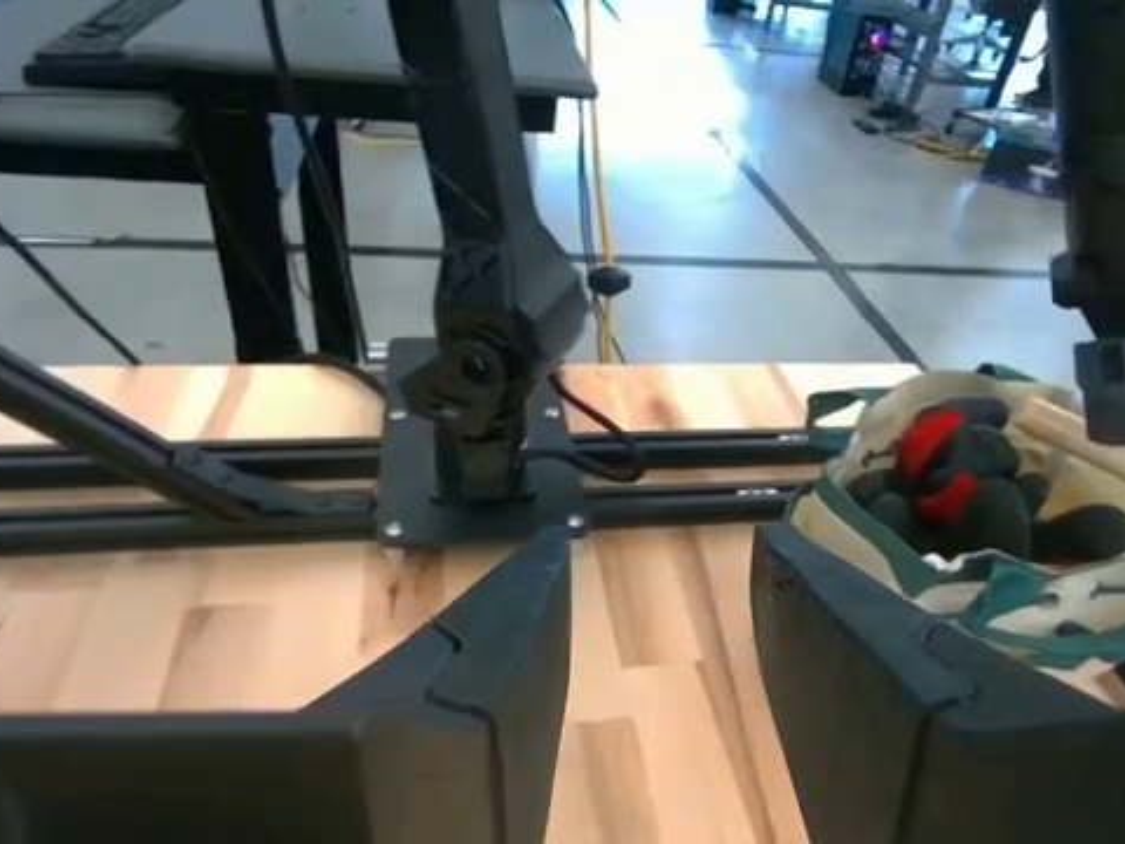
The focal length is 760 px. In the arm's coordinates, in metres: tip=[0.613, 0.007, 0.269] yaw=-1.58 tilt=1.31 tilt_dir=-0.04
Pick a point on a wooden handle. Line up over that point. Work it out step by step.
Wooden handle: at (1041, 420)
Spot straight below the gripper: below the image
Offset right in the image ≈ 0.248 m
Offset up in the image ≈ 0.258 m
Image right, in the arm's axes = (cos(yaw), sin(yaw)) = (cos(-1.58), sin(-1.58)) = (-0.009, -1.000)
Image up, in the arm's axes = (-sin(yaw), cos(yaw)) = (1.000, -0.009)
Move = offset right · image right + offset up · image up = 0.248 · (-0.009, -1.000) + 0.258 · (1.000, -0.009) = (0.256, -0.250) m
Goal = tip + move = (0.613, 0.007) + (0.256, -0.250) = (0.869, -0.243) m
Length of the move = √(0.256² + (-0.250)²) = 0.358 m
Lined up already (within 0.02 m)? 0.358 ≥ 0.02, so no
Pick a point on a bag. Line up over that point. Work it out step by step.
Bag: at (1079, 617)
Spot straight below the gripper: below the image
Offset right in the image ≈ 0.213 m
Offset up in the image ≈ 0.135 m
Image right, in the arm's axes = (cos(yaw), sin(yaw)) = (cos(-1.58), sin(-1.58)) = (-0.009, -1.000)
Image up, in the arm's axes = (-sin(yaw), cos(yaw)) = (1.000, -0.009)
Move = offset right · image right + offset up · image up = 0.213 · (-0.009, -1.000) + 0.135 · (1.000, -0.009) = (0.133, -0.214) m
Goal = tip + move = (0.613, 0.007) + (0.133, -0.214) = (0.746, -0.207) m
Length of the move = √(0.133² + (-0.214)²) = 0.252 m
Lined up already (within 0.02 m)? 0.252 ≥ 0.02, so no
